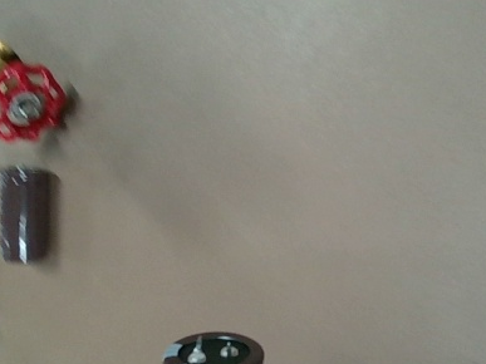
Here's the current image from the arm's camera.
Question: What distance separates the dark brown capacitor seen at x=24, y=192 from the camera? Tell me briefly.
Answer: About 31.5 cm from the camera.

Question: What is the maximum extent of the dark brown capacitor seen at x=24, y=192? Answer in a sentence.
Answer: It's about 6.2 cm long.

